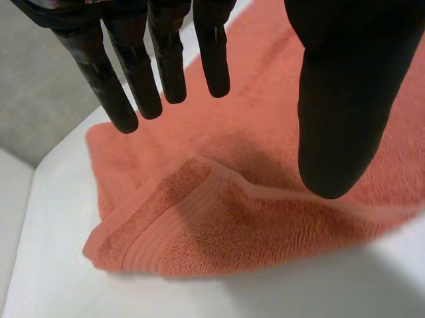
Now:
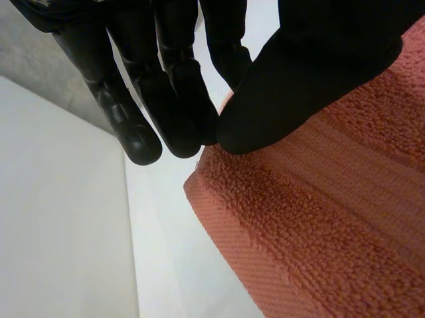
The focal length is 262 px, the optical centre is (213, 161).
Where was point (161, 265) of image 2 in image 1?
[30, 299]
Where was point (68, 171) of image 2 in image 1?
out of view
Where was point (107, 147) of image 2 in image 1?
[14, 175]
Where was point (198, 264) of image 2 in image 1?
[60, 299]
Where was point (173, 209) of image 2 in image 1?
[56, 247]
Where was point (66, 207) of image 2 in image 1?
out of view
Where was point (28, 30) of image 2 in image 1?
out of view
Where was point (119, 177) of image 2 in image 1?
[19, 208]
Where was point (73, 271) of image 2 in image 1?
out of view
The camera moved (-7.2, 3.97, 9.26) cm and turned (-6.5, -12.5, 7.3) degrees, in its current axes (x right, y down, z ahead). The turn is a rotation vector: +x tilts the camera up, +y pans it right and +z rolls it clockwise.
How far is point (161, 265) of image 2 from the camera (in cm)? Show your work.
Match in image 1: (30, 299)
Lens distortion: small
Without the rotation = (30, 299) rotated by (6.5, 12.5, -7.3) degrees = (125, 266)
Disparity in x = 125 − 161 = -36 px
Pixels from centre = 125 − 213 = -88 px
Depth = (focal length × move right − pixels from centre × move ahead) ÷ disparity = (262 × (-7.2) − (-88) × 9.26) ÷ (-36) = (-1886.4 − (-814.88)) ÷ (-36) = -1071.52 ÷ (-36) = 29.8 cm
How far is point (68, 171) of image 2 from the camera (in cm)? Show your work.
Match in image 1: out of view, so can't triangulate
Depth by eye ≈ 41.3 cm
